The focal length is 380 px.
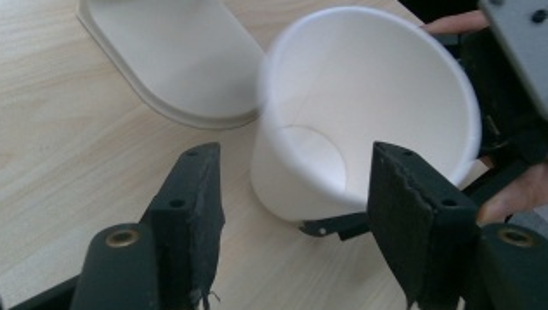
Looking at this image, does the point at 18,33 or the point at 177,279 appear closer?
the point at 177,279

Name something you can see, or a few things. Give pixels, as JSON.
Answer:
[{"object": "cup", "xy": [361, 89]}]

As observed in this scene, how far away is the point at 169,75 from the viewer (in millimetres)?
230

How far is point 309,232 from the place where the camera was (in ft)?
0.661

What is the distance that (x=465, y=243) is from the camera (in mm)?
72

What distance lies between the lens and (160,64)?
232 millimetres

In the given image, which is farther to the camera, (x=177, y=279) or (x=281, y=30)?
(x=281, y=30)

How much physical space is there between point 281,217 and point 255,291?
45mm

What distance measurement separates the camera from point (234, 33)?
277mm

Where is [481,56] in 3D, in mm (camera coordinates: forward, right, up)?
(172, 94, 45)

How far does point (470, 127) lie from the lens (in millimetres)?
170

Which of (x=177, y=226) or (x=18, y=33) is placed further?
(x=18, y=33)

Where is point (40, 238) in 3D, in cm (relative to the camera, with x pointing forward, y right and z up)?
(16.5, -10.5, -3.8)

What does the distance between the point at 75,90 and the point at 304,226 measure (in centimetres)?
15.1

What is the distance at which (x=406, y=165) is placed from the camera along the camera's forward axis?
0.286 feet

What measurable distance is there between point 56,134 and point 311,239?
152 millimetres

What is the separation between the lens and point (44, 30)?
22.3 centimetres

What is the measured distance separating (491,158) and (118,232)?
0.182 meters
